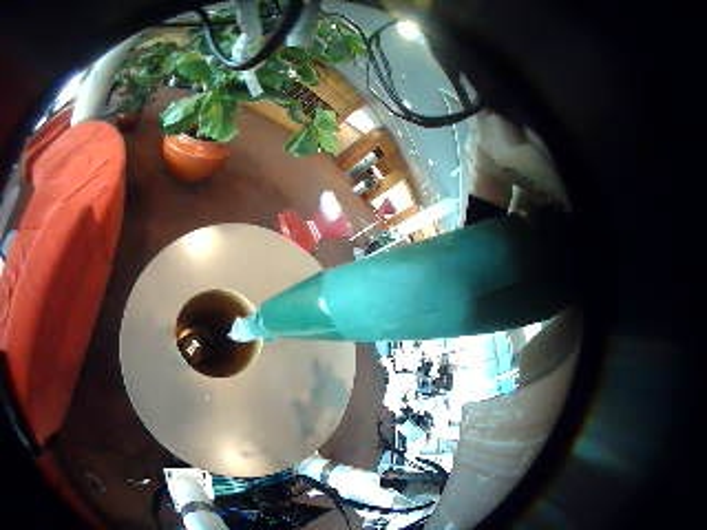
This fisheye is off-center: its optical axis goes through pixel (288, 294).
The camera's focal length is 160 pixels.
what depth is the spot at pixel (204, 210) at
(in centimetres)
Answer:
Approximately 135.5 centimeters
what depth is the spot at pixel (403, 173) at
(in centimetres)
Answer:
Approximately 466.2 centimeters
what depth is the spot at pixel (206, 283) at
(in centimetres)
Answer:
Approximately 44.2 centimeters
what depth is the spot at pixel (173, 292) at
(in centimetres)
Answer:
Approximately 37.9 centimeters
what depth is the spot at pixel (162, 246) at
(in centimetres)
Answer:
Approximately 102.6 centimeters
